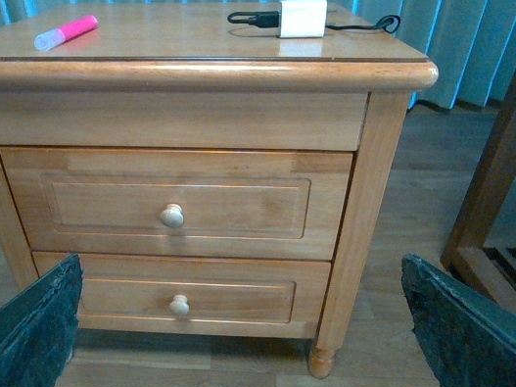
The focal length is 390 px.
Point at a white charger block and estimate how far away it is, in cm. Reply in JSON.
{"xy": [304, 16], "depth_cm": 39.3}
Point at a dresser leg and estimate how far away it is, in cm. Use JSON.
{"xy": [321, 359], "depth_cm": 57.3}
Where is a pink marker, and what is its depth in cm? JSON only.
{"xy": [47, 40], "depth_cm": 36.9}
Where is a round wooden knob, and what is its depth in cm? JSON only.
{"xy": [170, 217], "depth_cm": 41.7}
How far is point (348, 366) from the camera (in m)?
0.614
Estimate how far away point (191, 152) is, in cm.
39.4
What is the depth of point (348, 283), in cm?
47.7
